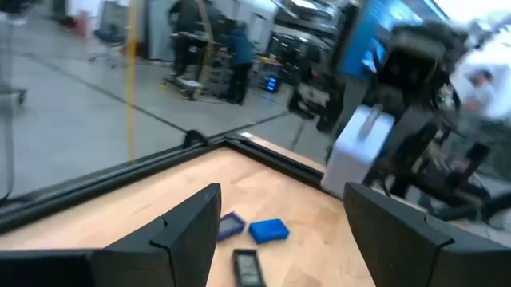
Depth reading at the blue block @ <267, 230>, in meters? 0.414 m or so.
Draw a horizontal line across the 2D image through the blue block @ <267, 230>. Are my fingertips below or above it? In the 2D image, the fingertips are above the blue block @ <267, 230>.
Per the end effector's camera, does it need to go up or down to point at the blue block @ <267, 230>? Nudge it down.
